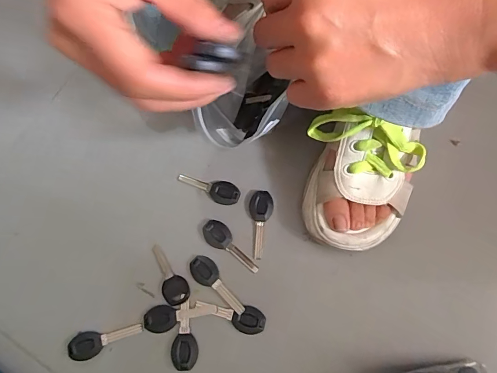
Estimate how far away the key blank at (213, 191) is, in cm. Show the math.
Endpoints: (178, 180), (239, 190)
Physical size ≈ 7.1 cm
Size in the image = √((239 − 178)² + (190 − 180)²) = 62 px
Focal length ≈ 360 px
Distance = focal length × physical size ÷ size in the image = 360 × 7.1 ÷ 62 = 41.2 cm
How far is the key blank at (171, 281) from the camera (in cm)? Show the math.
Endpoints: (159, 245), (172, 306)
Physical size ≈ 6.6 cm
Size in the image = √((172 − 159)² + (306 − 245)²) = 62 px
Distance = focal length × physical size ÷ size in the image = 360 × 6.6 ÷ 62 = 38.3 cm
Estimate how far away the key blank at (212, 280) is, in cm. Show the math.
Endpoints: (192, 259), (244, 311)
Physical size ≈ 7.7 cm
Size in the image = √((244 − 192)² + (311 − 259)²) = 74 px
Distance = focal length × physical size ÷ size in the image = 360 × 7.7 ÷ 74 = 37.5 cm
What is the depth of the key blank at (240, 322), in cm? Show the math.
Endpoints: (196, 301), (263, 330)
Physical size ≈ 7.4 cm
Size in the image = √((263 − 196)² + (330 − 301)²) = 73 px
Distance = focal length × physical size ÷ size in the image = 360 × 7.4 ÷ 73 = 36.5 cm
